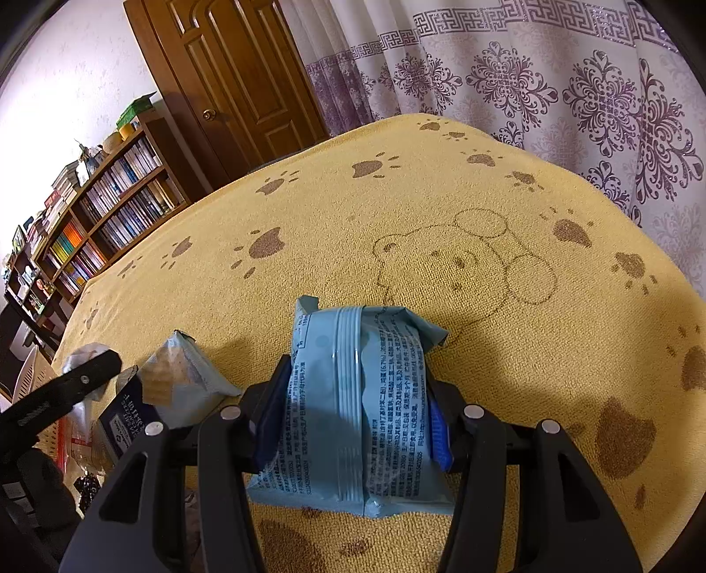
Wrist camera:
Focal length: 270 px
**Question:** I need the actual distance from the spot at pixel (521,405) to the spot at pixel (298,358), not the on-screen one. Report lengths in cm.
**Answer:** Between the spot at pixel (521,405) and the spot at pixel (298,358), the distance is 9.8 cm.

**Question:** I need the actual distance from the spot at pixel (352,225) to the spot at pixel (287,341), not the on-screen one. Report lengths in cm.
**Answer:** Between the spot at pixel (352,225) and the spot at pixel (287,341), the distance is 11.2 cm.

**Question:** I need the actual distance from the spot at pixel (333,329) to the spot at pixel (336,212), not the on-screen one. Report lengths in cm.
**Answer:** Between the spot at pixel (333,329) and the spot at pixel (336,212), the distance is 16.7 cm.

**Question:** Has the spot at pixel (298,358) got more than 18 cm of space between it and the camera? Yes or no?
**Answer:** No

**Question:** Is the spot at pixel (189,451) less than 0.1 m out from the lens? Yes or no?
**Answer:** Yes

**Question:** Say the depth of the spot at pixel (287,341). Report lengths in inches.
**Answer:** Seen from the camera, the spot at pixel (287,341) lies at a depth of 6.4 in.

